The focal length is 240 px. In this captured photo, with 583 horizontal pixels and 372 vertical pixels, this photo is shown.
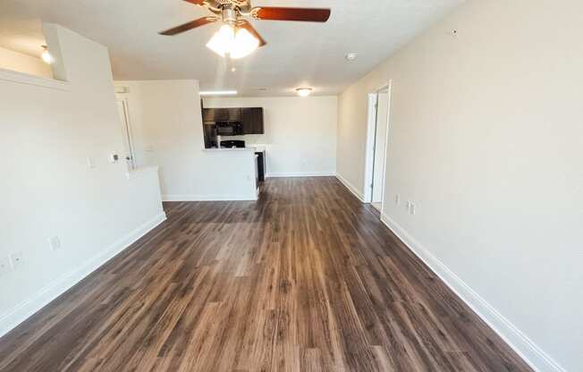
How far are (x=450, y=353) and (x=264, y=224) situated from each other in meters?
2.68

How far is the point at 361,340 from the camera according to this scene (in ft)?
5.35

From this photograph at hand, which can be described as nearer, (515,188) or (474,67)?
(515,188)

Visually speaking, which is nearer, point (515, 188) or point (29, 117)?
point (515, 188)

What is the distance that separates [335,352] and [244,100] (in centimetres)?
688

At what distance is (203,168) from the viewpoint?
197 inches

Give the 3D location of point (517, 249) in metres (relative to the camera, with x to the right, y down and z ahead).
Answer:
(1.46, 0.41, 1.55)

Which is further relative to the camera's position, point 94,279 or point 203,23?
point 94,279

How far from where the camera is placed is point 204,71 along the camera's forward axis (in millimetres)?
4055

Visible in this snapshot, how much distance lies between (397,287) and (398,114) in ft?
7.17

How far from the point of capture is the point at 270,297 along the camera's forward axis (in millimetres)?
2080

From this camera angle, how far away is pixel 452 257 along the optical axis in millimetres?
2164

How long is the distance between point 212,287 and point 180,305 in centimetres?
31

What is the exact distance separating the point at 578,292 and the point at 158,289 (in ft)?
9.48

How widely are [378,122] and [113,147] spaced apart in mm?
4060

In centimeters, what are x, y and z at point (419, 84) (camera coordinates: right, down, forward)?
(143, -113, 266)

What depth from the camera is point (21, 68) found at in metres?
3.03

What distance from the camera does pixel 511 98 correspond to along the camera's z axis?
156cm

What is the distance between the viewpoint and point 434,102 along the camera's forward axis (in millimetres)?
2410

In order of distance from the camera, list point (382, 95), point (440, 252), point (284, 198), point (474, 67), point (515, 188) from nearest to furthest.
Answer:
point (515, 188), point (474, 67), point (440, 252), point (382, 95), point (284, 198)

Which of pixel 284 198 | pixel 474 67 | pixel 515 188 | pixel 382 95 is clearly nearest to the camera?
pixel 515 188

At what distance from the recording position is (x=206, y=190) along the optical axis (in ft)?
16.8

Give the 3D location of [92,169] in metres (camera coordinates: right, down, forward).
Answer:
(-2.17, -0.18, 2.61)
